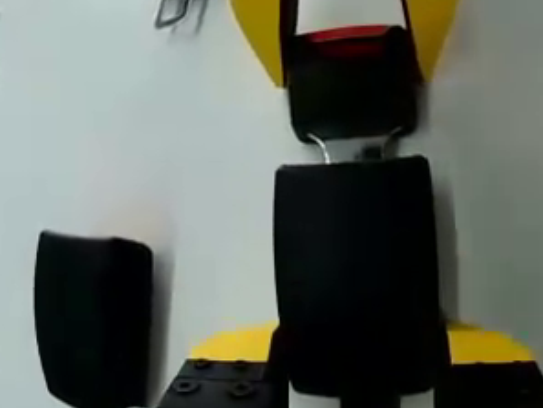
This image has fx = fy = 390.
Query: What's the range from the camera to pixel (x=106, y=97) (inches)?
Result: 7.7 inches
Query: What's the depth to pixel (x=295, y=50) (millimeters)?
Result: 145 millimeters
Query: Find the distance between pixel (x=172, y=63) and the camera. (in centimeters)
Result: 18.9 centimeters
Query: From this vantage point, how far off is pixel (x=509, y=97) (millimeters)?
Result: 133 millimeters
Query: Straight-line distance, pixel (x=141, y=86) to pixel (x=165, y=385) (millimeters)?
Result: 142 millimeters
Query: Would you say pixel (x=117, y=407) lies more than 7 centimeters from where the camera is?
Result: yes
